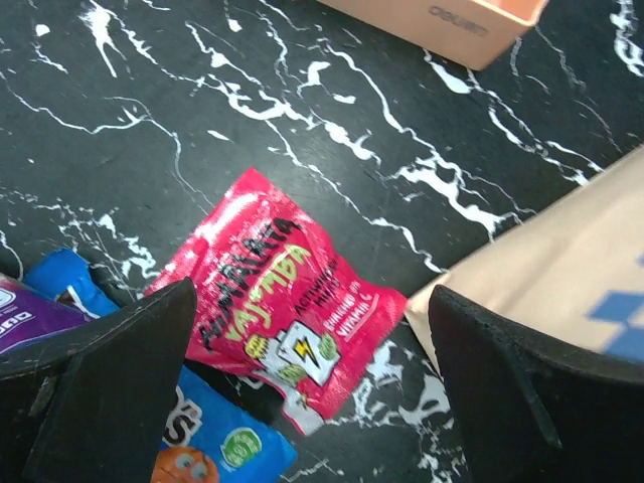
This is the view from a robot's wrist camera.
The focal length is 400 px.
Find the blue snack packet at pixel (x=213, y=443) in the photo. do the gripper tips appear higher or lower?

higher

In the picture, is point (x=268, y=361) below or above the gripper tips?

below

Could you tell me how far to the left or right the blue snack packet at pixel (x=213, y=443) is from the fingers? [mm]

left: 39 millimeters

